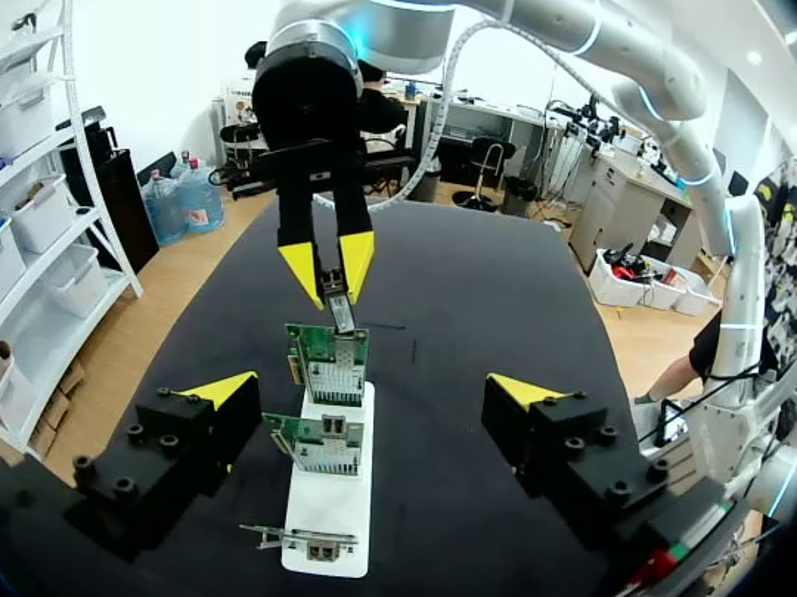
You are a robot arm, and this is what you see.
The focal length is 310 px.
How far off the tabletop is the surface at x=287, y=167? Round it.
10in
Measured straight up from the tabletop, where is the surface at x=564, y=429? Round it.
10in
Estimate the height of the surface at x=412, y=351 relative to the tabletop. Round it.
0in
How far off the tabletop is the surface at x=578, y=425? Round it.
10in
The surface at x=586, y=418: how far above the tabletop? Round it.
10in
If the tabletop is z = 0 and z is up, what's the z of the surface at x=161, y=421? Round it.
10in
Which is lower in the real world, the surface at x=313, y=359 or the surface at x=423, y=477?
The surface at x=423, y=477
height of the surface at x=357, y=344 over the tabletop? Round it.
5in
